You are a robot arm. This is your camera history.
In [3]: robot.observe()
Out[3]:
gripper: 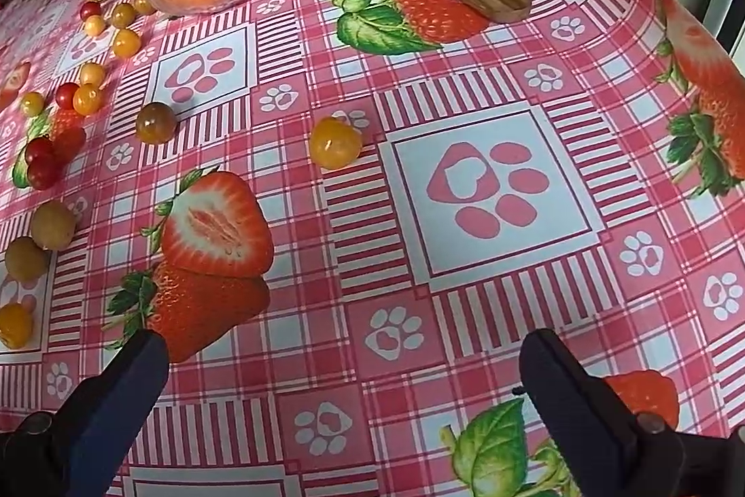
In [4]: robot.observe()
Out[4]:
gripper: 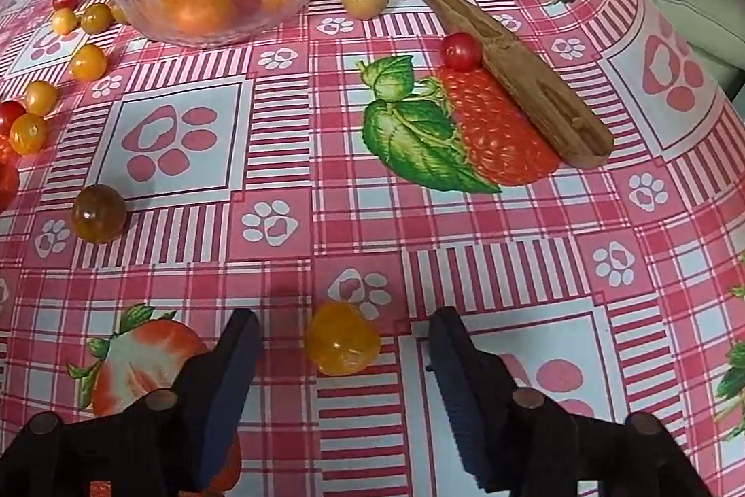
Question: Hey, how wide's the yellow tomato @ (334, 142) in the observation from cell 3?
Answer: 2.2 cm

